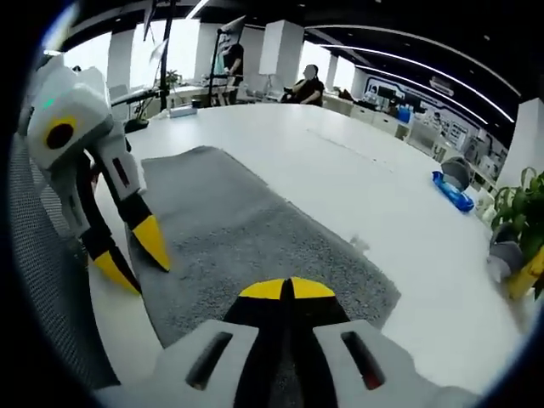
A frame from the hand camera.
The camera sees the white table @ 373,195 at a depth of 0.9 ft.
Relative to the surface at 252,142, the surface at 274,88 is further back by 8.3 ft.
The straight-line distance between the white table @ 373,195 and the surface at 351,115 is 8.8 ft.
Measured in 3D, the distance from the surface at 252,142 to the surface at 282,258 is 1.0 ft.
